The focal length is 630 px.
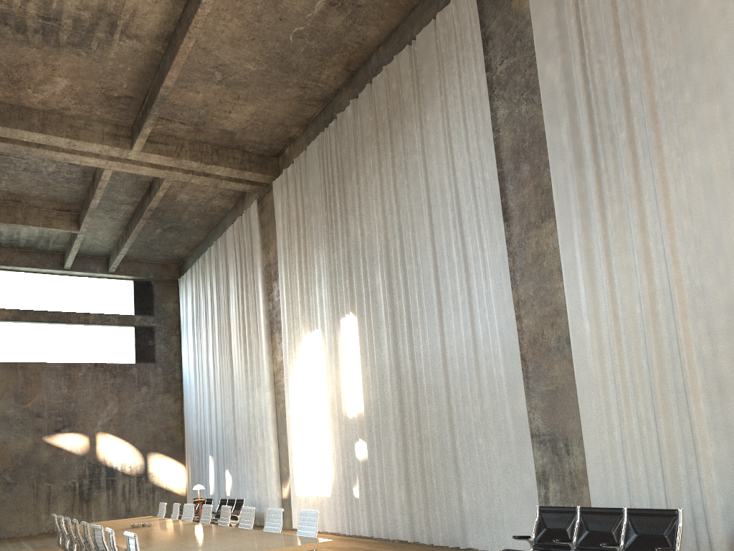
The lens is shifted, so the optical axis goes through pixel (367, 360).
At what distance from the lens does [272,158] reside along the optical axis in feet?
52.9

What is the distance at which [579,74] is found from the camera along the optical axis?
7.86m

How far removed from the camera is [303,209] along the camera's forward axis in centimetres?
1455

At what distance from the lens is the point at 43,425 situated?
20774mm

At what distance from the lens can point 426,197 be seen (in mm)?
10484

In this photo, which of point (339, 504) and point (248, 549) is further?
point (339, 504)

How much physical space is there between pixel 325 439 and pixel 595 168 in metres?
7.96

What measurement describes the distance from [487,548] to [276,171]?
11.0m

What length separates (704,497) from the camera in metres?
6.43

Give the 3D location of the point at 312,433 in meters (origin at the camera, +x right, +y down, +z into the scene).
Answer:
(-1.23, 1.63, 14.11)

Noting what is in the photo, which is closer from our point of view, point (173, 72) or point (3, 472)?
point (173, 72)

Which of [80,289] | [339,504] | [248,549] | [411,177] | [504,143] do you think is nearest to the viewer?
[248,549]

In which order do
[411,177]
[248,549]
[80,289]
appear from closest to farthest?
[248,549], [411,177], [80,289]

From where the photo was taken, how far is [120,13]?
10.7 m

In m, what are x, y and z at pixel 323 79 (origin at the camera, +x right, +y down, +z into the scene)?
(-0.90, -5.83, 13.06)

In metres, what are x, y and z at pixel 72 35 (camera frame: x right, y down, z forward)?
(-5.23, -5.77, 11.19)

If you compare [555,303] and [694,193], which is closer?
[694,193]

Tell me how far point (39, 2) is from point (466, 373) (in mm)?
9228

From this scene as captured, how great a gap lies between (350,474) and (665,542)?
736cm

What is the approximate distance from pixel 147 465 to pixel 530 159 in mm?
18017

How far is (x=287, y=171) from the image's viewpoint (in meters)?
15.3

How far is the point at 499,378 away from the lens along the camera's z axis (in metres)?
9.04

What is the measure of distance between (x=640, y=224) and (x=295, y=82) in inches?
339
